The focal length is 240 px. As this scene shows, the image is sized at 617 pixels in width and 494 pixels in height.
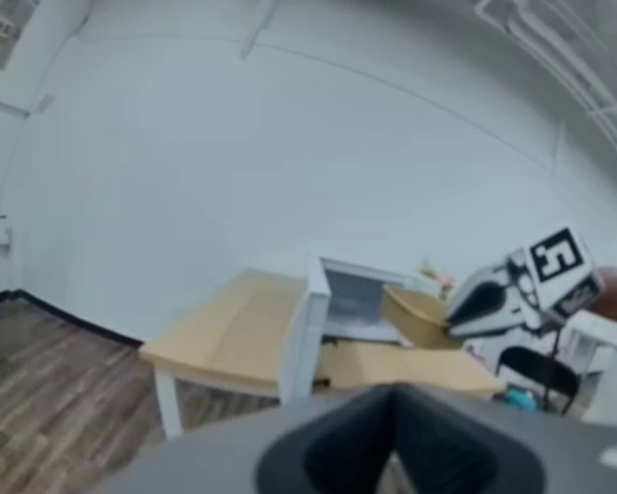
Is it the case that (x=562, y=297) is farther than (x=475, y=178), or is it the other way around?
(x=475, y=178)

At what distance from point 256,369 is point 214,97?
1.533m

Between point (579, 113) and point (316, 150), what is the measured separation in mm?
2900

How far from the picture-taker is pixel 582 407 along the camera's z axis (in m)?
1.089

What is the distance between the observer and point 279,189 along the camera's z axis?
142.5 cm

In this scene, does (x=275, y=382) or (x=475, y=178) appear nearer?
(x=275, y=382)

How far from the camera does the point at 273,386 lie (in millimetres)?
485

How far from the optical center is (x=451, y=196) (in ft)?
4.614

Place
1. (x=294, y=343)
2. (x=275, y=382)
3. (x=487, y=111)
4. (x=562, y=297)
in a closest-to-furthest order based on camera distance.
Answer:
(x=562, y=297)
(x=294, y=343)
(x=275, y=382)
(x=487, y=111)

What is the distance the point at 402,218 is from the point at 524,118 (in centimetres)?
150.3

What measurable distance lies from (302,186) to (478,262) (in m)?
1.348

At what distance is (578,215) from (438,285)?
238.4 cm

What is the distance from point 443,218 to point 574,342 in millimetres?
2419

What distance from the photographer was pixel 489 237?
1.430 m

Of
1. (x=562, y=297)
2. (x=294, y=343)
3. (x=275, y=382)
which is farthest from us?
(x=275, y=382)

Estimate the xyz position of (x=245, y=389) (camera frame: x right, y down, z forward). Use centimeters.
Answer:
(-15.4, 30.5, 49.4)

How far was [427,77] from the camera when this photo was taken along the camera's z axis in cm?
134.2

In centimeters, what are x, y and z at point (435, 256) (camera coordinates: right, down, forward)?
(83.9, 5.8, 144.3)

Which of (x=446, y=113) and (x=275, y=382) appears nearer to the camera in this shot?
(x=275, y=382)

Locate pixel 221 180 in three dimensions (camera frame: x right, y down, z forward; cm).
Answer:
(-51.5, -38.3, 142.9)

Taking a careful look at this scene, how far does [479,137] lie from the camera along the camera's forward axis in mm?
1371

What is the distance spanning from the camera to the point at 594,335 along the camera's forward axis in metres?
1.278

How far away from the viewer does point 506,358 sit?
0.852m
